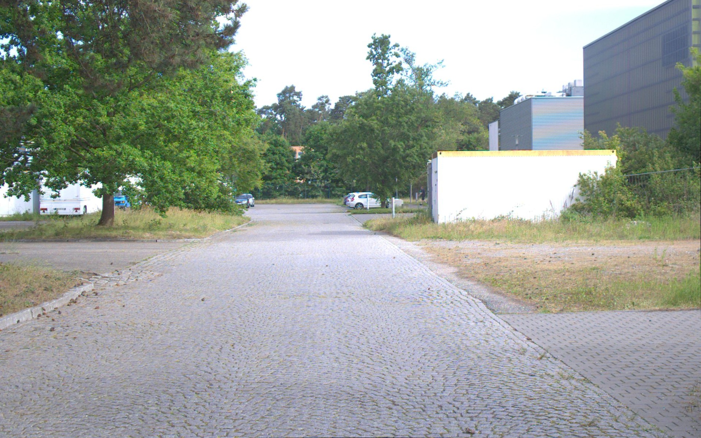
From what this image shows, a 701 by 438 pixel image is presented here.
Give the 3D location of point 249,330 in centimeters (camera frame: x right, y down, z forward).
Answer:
(-108, 125, 1366)

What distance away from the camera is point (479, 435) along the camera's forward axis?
7.75m

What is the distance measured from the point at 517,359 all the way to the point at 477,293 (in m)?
6.72

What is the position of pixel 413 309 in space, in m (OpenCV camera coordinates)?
(0.84, 1.21, 15.99)

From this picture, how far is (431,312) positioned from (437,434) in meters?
7.60

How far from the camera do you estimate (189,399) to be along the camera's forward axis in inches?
361

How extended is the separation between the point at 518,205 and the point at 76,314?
2771cm

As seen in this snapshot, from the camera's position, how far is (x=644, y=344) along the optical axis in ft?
40.5

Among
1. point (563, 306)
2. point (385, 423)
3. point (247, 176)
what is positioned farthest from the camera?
point (247, 176)

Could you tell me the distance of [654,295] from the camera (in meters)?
17.6

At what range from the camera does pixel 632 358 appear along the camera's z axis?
37.3 feet

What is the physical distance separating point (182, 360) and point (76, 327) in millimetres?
3494

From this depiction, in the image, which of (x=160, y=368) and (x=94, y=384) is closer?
(x=94, y=384)

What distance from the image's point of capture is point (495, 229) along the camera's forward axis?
39.3 metres

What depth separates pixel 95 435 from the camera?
795cm

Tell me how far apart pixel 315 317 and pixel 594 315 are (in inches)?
133

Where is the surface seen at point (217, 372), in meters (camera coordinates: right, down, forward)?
(-1.09, 1.31, 10.46)

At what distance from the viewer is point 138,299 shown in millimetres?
18229

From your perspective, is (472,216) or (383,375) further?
(472,216)

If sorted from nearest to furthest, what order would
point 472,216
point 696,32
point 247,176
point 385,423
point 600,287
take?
1. point 385,423
2. point 600,287
3. point 472,216
4. point 696,32
5. point 247,176

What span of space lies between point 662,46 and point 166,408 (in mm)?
58128

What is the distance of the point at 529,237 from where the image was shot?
36676 mm

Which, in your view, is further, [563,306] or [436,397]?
[563,306]
